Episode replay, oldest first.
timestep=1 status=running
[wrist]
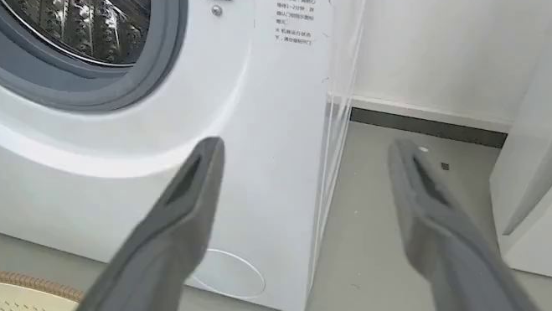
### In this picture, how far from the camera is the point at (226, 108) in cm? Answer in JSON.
{"answer_cm": 40}

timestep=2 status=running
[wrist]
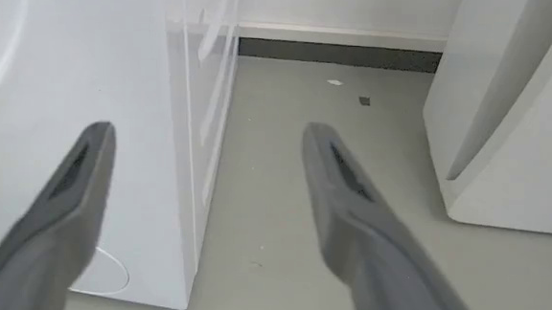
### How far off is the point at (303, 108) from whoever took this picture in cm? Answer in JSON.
{"answer_cm": 80}

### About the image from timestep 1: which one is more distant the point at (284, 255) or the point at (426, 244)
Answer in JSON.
{"answer": "point at (284, 255)"}

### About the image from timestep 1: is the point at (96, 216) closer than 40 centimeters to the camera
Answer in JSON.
{"answer": false}

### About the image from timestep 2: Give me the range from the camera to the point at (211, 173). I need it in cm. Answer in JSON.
{"answer_cm": 58}

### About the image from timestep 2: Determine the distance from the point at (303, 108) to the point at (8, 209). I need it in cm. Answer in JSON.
{"answer_cm": 51}

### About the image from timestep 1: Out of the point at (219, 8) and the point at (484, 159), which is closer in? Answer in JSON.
{"answer": "point at (219, 8)"}

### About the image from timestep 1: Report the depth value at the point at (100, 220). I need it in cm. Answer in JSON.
{"answer_cm": 58}

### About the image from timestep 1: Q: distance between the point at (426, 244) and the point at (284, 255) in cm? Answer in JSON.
{"answer_cm": 44}

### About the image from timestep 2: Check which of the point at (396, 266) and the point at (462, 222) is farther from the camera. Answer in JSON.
{"answer": "point at (462, 222)"}

